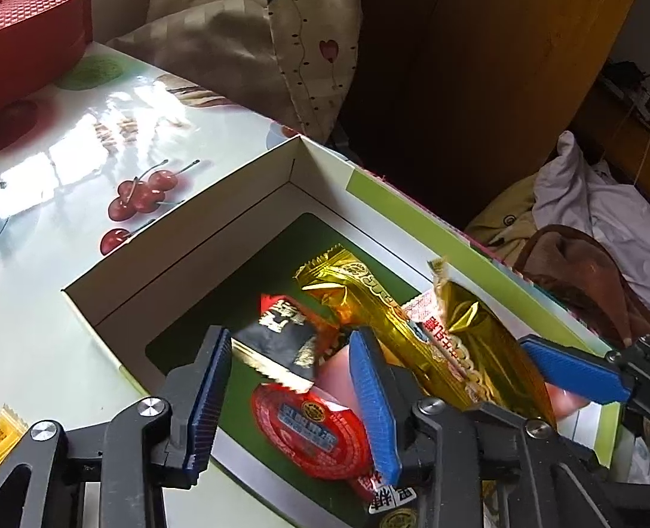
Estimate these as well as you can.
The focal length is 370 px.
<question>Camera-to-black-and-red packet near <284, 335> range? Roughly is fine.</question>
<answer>Approx. 124 mm</answer>
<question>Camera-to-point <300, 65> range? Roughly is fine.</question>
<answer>Approx. 509 mm</answer>
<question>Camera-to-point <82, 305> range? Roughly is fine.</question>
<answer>Approx. 117 mm</answer>
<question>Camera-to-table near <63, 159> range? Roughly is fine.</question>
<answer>Approx. 184 mm</answer>
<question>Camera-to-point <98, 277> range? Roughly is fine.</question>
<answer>Approx. 119 mm</answer>
